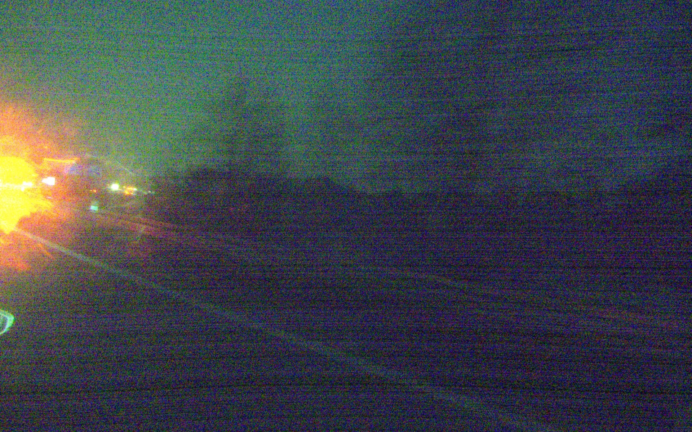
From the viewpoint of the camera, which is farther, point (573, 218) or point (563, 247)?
point (573, 218)

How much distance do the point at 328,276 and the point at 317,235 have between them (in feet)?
24.0

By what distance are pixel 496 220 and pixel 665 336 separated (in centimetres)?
603

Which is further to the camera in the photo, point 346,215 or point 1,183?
point 1,183

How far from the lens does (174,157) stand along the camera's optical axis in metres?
23.2

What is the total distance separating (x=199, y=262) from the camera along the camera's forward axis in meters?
10.4

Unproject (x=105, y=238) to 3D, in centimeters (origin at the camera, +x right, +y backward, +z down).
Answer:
(-946, -1388, 48)

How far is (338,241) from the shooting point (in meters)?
13.3

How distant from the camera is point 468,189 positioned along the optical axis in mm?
10870

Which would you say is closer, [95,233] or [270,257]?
[270,257]

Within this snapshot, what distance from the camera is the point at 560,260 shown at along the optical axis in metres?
9.95

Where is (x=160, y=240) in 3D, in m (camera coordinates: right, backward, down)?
(-6.64, -12.60, 0.51)

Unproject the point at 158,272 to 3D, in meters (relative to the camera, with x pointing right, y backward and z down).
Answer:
(-4.56, -8.56, 1.08)

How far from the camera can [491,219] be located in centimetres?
1057

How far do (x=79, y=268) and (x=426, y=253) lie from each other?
9072mm

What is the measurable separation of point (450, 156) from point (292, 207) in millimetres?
7388

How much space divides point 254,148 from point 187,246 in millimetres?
6218

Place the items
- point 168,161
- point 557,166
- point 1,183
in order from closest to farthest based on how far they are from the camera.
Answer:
point 557,166, point 168,161, point 1,183

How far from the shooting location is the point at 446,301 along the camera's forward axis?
22.5 feet

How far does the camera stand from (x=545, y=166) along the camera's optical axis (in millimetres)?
11699

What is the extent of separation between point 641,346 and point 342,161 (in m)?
12.7

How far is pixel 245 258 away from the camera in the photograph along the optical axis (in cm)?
999

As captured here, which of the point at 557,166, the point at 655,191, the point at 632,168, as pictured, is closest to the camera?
the point at 655,191
